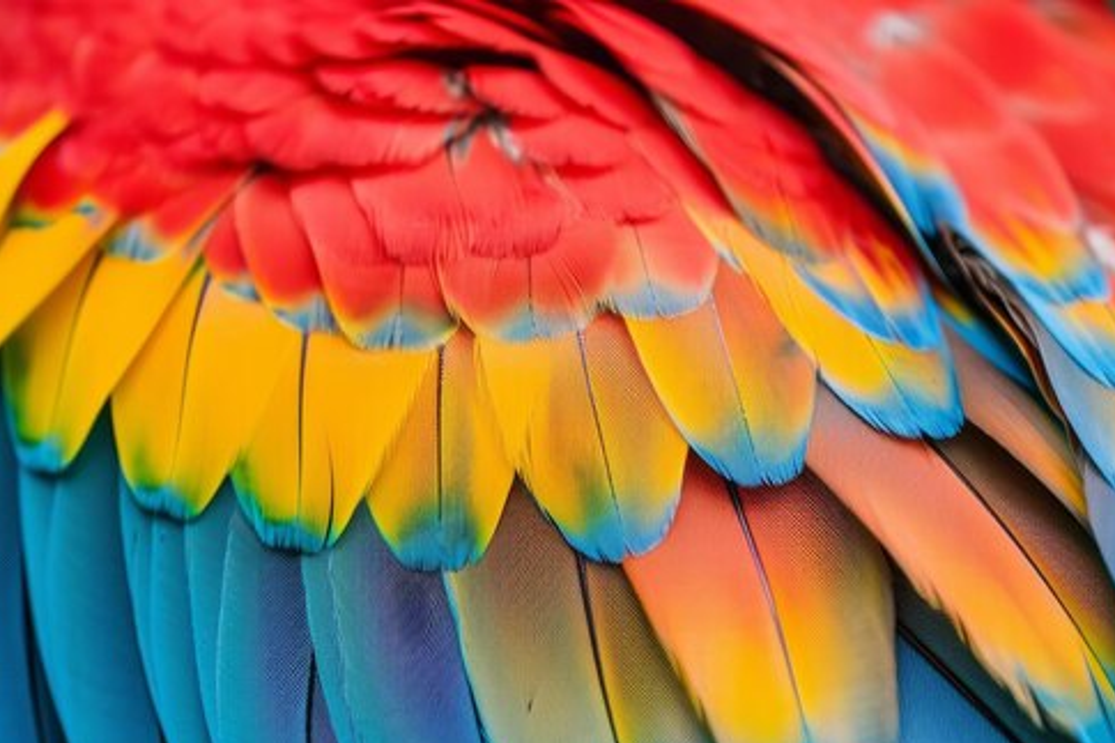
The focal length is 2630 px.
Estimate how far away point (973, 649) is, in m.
0.40
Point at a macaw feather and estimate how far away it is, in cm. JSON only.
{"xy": [782, 645], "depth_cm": 40.5}
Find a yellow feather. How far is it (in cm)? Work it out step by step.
Location: (90, 350)
Endpoints: (21, 456), (182, 242)
Span in pixels = sqrt((182 - 21)^2 + (456 - 242)^2) = 268 px
Actual span: about 4.6 cm
Depth = focal length * actual span / span in pixels = 2630 * 4.6 / 268 = 45.1 cm
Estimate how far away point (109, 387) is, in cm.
45.1
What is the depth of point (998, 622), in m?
0.40
